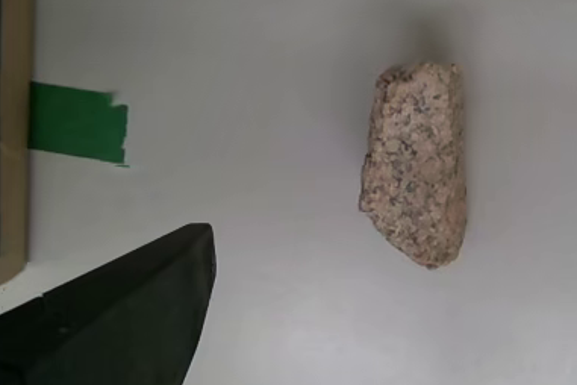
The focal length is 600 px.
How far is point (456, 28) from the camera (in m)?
0.197
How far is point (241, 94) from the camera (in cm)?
21.2
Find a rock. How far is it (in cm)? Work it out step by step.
Pixel: (415, 187)
Opposite edges: (412, 67), (412, 258)
Size in pixels = 258 - 67 = 191 px
Physical size ≈ 5.8 cm
Distance from the camera = focal length × physical size / size in pixels = 600 × 5.8 / 191 = 18.2 cm
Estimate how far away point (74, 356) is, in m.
0.066
